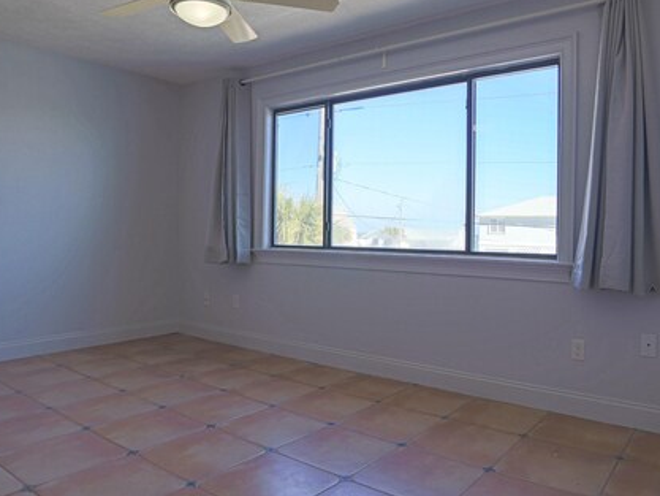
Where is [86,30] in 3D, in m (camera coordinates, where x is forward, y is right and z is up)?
(3.83, -1.72, 1.54)

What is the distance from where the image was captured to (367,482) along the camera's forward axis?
2191 mm

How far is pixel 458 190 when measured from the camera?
3520 mm

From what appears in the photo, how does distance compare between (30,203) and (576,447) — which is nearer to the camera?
(576,447)

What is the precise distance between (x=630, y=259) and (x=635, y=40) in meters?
1.13

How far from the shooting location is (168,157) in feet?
17.2

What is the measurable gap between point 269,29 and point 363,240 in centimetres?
165

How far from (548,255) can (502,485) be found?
146cm

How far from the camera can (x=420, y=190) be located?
12.2ft

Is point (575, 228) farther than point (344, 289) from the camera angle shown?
No

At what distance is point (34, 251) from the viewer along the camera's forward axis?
4337 millimetres

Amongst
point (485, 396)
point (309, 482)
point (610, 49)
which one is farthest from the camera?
point (485, 396)

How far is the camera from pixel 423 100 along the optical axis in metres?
3.73

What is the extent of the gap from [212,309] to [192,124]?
181cm

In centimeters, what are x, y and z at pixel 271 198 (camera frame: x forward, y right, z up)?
(465, -51, 43)

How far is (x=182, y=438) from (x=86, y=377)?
1396mm

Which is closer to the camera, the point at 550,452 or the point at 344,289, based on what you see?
the point at 550,452

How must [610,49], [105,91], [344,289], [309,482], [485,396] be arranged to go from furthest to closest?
[105,91] > [344,289] > [485,396] > [610,49] > [309,482]

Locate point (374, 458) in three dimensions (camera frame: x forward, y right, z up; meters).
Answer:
(2.42, 0.21, -0.97)

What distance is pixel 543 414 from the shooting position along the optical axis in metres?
2.95

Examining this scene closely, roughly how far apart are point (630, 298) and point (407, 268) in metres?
1.40

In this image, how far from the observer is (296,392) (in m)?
3.40

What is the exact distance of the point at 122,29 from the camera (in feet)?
12.4
